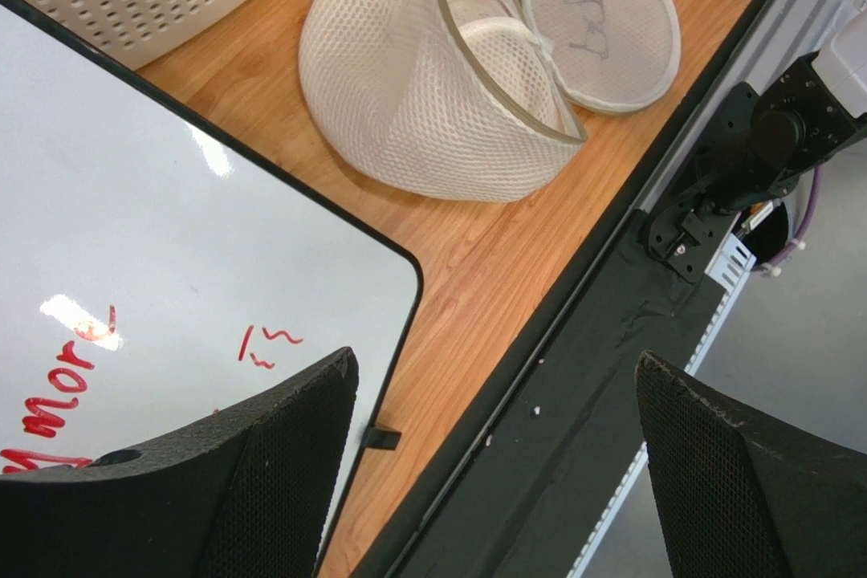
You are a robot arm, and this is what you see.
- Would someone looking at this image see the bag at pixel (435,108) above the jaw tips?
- Yes.
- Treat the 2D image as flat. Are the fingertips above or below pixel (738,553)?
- In the 2D image, the fingertips are above pixel (738,553).
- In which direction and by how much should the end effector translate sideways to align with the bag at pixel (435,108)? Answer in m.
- That's 0.036m left.
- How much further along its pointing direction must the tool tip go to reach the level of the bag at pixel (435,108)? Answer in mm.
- I'd say 188mm.
